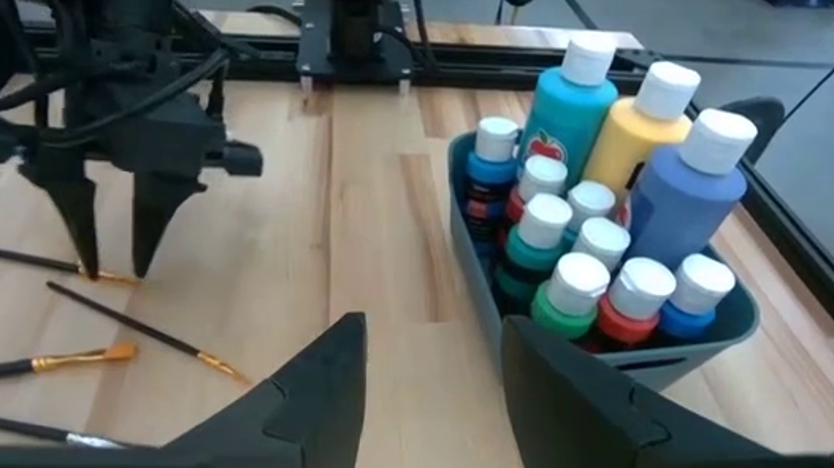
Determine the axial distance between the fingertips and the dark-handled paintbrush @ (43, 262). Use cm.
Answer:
25.1 cm.
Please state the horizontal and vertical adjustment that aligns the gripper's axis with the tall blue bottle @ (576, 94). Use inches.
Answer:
3.9 in to the right, then 2.1 in up.
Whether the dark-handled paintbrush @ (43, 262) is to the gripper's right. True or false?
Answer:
False.
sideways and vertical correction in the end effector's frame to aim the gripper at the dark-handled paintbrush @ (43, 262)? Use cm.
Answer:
26.3 cm to the left, then 6.0 cm down.
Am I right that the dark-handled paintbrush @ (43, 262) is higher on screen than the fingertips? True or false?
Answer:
True.
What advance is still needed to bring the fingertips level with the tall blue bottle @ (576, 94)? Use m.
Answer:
0.234 m.
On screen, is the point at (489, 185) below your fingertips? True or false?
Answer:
False.
